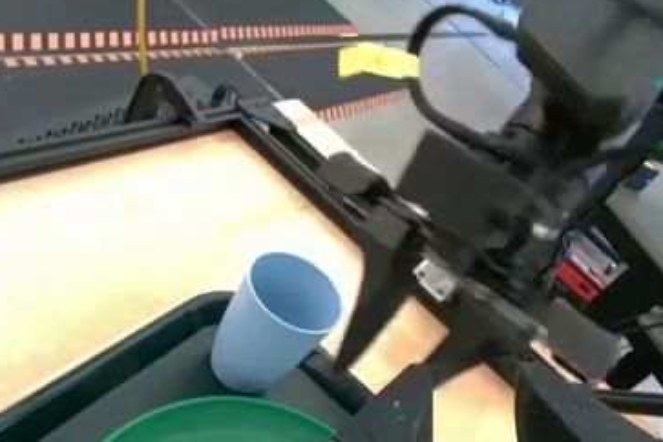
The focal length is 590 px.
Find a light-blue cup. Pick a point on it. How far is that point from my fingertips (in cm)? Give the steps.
Where the fingertips would meet: pixel (476, 397), depth ≈ 11.0 cm
Light-blue cup: pixel (260, 362), depth ≈ 43.8 cm
Ahead = object depth - fingertip depth = 43.8 - 11.0 = 32.8 cm
Right of the fingertips ≈ -12.9 cm
Down from the fingertips ≈ 3.1 cm
Distance = √(ahead² + right² + down²) = √(32.8² + (-12.9)² + 3.1²) = 35.4 cm
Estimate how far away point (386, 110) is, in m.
3.137
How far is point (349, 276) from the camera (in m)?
0.660
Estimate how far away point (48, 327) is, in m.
0.410
